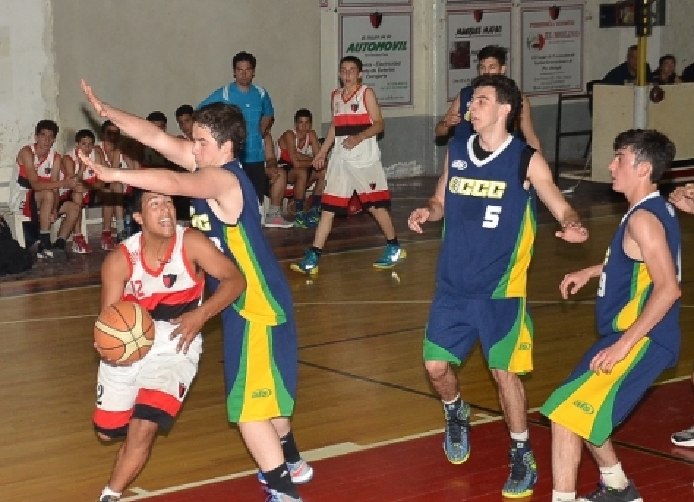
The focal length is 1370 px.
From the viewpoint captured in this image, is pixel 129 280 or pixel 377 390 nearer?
pixel 129 280

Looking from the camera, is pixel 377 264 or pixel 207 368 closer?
pixel 207 368

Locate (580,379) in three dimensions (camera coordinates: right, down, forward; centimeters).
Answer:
(103, 57, 602)

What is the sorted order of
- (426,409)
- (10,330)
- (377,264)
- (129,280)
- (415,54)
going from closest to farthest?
(129,280)
(426,409)
(10,330)
(377,264)
(415,54)

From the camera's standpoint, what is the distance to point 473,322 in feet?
22.0

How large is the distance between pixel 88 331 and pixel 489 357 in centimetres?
495

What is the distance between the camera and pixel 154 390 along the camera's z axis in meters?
6.08

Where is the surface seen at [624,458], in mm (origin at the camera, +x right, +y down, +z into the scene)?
(1501, 1125, 7376)

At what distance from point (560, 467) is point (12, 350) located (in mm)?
5425

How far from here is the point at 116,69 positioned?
637 inches

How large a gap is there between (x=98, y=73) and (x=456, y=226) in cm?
1009

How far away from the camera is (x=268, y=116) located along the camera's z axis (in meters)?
14.3

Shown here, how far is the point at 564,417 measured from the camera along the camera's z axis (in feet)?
19.6

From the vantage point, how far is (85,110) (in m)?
15.9

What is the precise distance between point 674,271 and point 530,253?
1073mm

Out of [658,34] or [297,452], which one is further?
[658,34]

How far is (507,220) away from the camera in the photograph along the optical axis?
663 cm

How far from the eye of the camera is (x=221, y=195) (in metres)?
5.88

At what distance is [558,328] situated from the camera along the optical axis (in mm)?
10638

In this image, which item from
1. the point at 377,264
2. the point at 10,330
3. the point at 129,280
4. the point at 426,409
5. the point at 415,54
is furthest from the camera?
the point at 415,54

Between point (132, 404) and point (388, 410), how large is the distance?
2587 millimetres

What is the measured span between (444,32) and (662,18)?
380 cm

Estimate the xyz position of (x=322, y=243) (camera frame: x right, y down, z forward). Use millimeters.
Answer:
(-227, -69, 12883)
